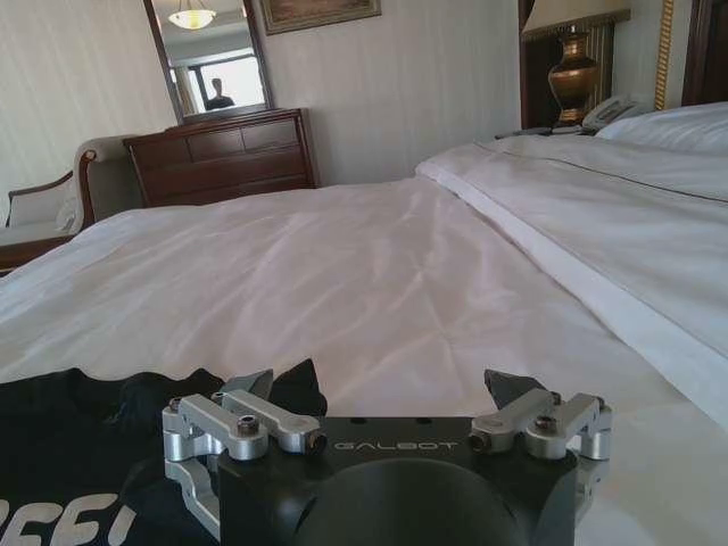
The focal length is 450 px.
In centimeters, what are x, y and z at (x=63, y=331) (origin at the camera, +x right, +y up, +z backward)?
(-41.1, -7.6, -61.6)

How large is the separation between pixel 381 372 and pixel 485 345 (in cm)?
10.3

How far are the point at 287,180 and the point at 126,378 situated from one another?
254.9 centimetres

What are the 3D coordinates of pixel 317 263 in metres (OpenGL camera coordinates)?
(-0.064, 0.021, -0.704)

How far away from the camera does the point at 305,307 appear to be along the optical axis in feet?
1.869

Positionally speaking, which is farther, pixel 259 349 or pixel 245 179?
pixel 245 179

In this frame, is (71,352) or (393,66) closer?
(71,352)

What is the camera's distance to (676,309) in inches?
14.03

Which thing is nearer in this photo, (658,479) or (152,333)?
(658,479)

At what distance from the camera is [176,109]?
3.099 meters

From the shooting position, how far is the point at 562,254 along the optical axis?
1.689 feet

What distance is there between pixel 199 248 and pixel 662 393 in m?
0.816

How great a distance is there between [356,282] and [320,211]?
0.504 meters

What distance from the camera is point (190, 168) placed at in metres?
2.864

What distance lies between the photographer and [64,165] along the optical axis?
3283mm

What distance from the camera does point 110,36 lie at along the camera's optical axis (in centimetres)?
299.7

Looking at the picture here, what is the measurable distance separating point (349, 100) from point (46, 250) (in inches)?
89.90

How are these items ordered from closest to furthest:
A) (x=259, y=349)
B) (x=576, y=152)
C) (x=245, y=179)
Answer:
(x=259, y=349) < (x=576, y=152) < (x=245, y=179)

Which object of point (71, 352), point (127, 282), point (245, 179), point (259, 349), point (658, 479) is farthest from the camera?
point (245, 179)

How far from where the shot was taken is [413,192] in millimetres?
1140

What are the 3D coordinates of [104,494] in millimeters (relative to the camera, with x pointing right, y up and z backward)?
(-185, -159, -322)

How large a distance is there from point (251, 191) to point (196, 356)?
2557 millimetres

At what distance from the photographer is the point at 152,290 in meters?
0.717
